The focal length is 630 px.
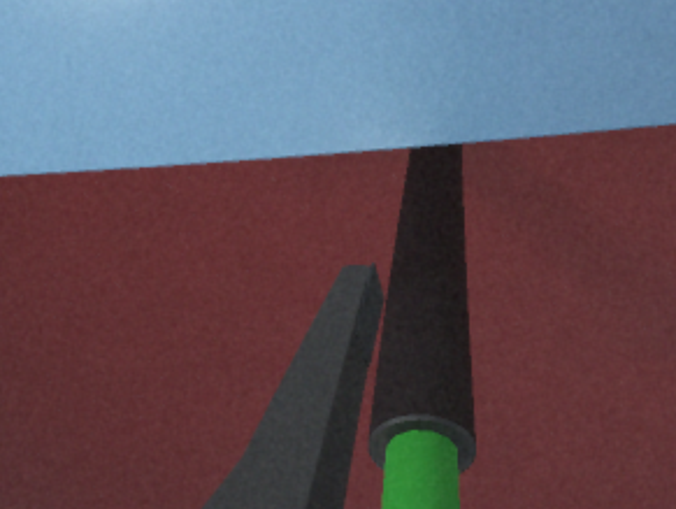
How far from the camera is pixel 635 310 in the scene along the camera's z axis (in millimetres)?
1314

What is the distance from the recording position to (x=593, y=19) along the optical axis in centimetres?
32.6

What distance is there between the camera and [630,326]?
1.34 meters

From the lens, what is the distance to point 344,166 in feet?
4.06

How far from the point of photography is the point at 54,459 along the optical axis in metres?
2.01

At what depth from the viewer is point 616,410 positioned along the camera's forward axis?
58.54 inches

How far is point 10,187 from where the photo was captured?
1.44 m
